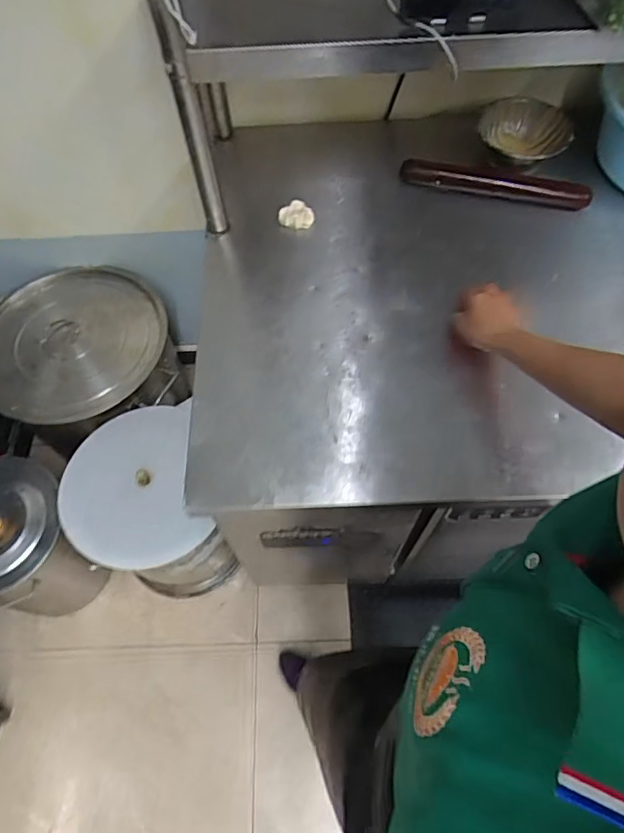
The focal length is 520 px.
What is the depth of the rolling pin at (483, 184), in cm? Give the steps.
Endpoints: (399, 168), (592, 199)
Physical size ≈ 34.5 cm
Apparent size = sqrt((592 - 399)^2 + (199 - 168)^2) = 195 px
Distance = focal length * physical size / apparent size = 520 * 34.5 / 195 = 92.0 cm
